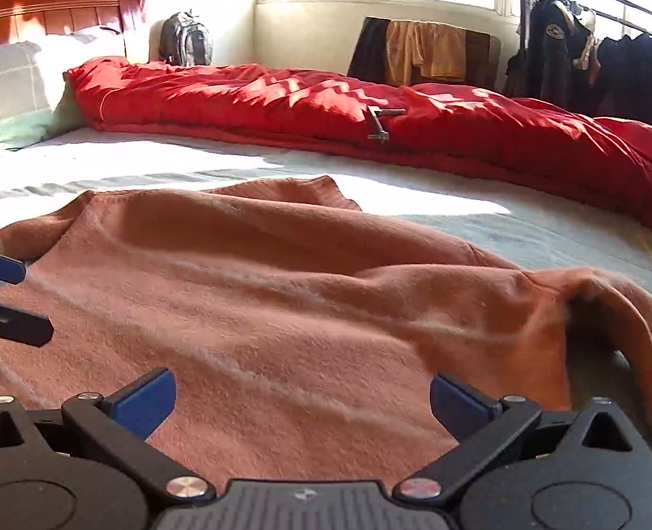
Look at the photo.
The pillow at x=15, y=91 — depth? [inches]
roughly 32.3 in

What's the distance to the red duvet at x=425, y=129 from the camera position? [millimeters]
roughly 684 mm

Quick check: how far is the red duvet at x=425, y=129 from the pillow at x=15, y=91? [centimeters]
roughly 113.2 cm

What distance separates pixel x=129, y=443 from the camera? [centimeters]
roughly 6.5 cm

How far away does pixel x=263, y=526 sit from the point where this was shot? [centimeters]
roughly 4.7 cm

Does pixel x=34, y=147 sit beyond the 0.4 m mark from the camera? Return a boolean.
true

